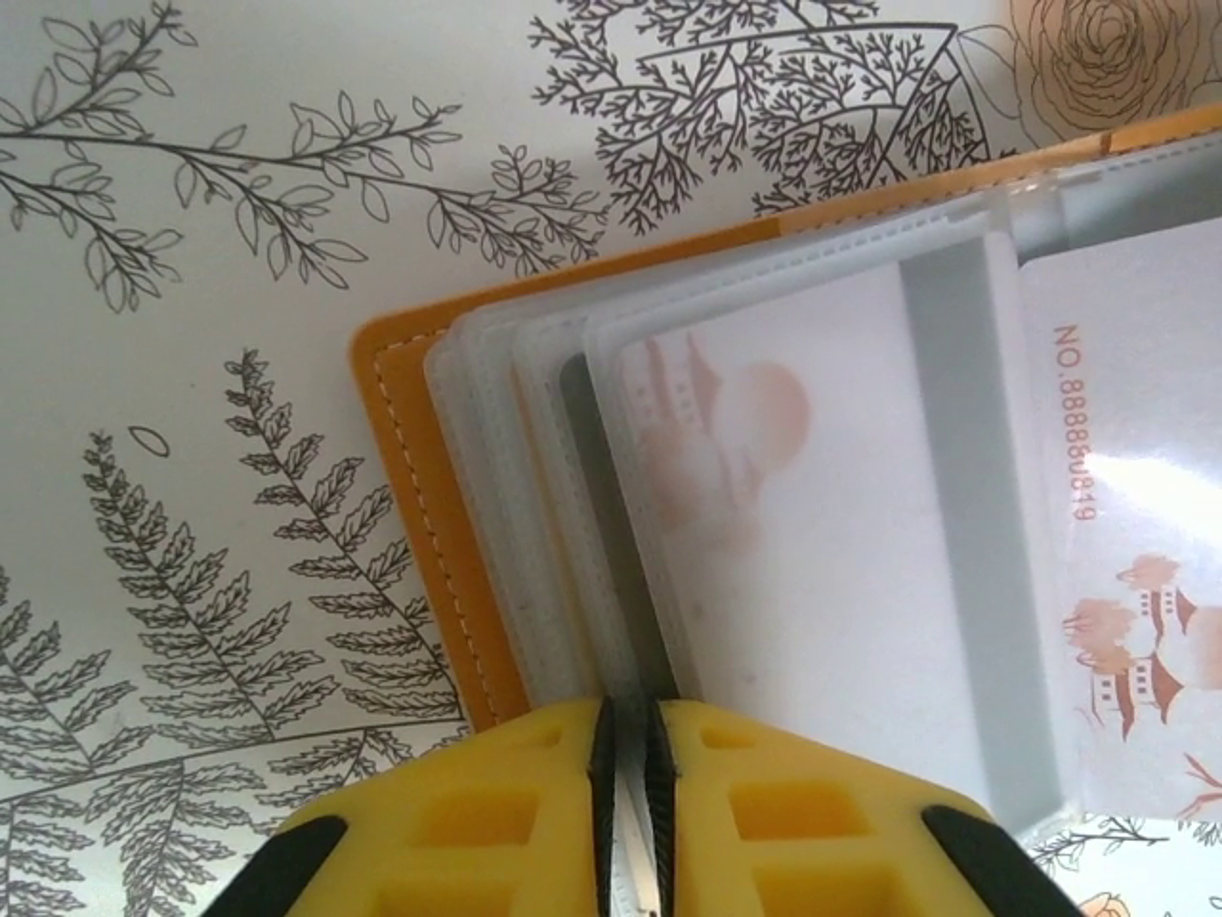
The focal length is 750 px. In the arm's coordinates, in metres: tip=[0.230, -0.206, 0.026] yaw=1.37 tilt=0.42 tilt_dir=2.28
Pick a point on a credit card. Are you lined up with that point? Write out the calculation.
Credit card: at (804, 533)
Where the gripper would land: (631, 732)
Error right in the image: about 0.018 m
Error up in the image: about 0.026 m
Image right, in the arm's axes = (cos(yaw), sin(yaw)) = (cos(1.37), sin(1.37)) = (0.199, 0.980)
Image up, in the arm's axes = (-sin(yaw), cos(yaw)) = (-0.980, 0.199)
Move = error right * image right + error up * image up = 0.018 * (0.199, 0.980) + 0.026 * (-0.980, 0.199) = (-0.022, 0.023) m
New position = tip + move = (0.230, -0.206) + (-0.022, 0.023) = (0.208, -0.183) m
Distance to move = sqrt((-0.022)^2 + 0.023^2) = 0.032 m
Lined up (within 0.02 m)? 0.032 >= 0.02, so no
